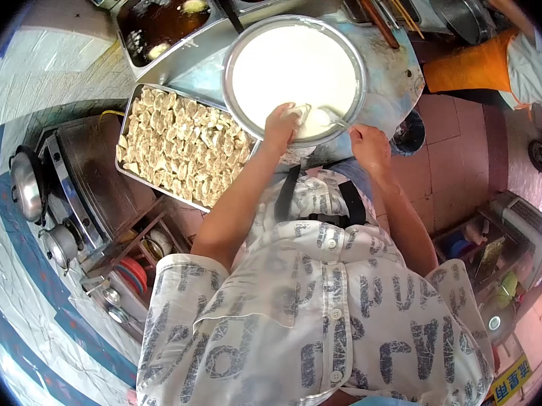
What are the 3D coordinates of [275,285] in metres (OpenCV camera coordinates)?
(0.005, 0.097, 0.231)

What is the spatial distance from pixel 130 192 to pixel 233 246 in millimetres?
1166

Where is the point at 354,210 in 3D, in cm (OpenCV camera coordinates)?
(13.9, 1.2, 32.8)

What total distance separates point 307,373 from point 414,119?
1.317m

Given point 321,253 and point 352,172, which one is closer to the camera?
point 321,253

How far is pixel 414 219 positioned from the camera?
333mm

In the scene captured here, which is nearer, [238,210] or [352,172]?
[238,210]

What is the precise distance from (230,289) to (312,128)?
442 mm

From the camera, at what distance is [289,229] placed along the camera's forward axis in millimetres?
316

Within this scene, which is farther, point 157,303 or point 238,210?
point 238,210

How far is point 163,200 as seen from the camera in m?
1.469

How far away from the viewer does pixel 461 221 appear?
4.345 feet

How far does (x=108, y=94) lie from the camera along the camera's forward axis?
0.649m

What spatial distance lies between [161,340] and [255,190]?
0.995 feet

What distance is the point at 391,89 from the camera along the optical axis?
0.513 meters

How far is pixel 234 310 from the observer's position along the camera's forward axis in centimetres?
18.8

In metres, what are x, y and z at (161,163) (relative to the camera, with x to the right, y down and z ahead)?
(-0.362, -0.134, 0.612)

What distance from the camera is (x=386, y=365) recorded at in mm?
137

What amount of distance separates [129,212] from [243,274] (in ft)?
3.805

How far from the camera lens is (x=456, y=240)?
1359 mm

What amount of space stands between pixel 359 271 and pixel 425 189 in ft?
5.058

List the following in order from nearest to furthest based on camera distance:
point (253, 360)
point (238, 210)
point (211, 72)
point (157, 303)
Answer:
point (253, 360), point (157, 303), point (238, 210), point (211, 72)

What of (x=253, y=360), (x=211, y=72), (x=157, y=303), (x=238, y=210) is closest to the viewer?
(x=253, y=360)
